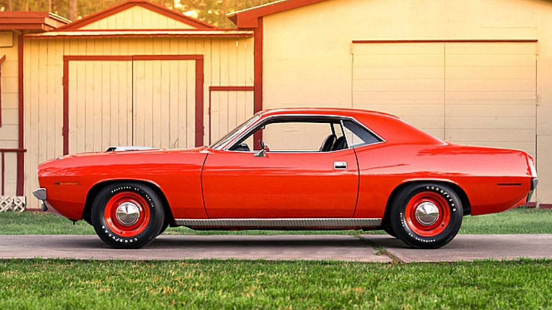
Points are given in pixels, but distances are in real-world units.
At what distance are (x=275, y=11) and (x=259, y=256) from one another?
9058mm

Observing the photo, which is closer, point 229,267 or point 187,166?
point 229,267

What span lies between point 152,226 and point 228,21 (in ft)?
120

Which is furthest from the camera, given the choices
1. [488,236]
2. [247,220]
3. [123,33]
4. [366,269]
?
[123,33]

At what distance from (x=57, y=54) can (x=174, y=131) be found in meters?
2.79

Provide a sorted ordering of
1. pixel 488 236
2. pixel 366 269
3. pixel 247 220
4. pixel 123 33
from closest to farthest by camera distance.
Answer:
pixel 366 269
pixel 247 220
pixel 488 236
pixel 123 33

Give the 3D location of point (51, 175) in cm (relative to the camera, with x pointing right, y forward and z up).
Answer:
(-221, 798, -20)

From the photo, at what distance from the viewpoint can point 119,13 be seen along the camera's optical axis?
1605 cm

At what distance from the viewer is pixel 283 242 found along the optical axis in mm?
8894

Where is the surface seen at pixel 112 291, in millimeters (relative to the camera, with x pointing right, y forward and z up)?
(-1073, 5315, -895)

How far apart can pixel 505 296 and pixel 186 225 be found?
3.66m

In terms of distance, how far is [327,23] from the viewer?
15.6 m

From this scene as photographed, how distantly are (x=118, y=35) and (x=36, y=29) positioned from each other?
5.09 feet

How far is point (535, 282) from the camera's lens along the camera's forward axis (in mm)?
5685

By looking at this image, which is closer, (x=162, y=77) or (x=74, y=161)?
(x=74, y=161)

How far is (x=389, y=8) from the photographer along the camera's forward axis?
15.6 metres

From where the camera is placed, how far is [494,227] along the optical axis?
451 inches

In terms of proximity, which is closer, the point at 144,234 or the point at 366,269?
the point at 366,269

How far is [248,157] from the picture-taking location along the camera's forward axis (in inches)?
312

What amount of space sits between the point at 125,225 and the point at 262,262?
6.02 ft

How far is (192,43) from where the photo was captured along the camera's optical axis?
15699 millimetres

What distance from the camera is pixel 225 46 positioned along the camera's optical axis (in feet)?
51.5

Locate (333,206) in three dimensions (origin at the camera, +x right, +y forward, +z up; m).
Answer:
(0.56, 7.80, -0.50)
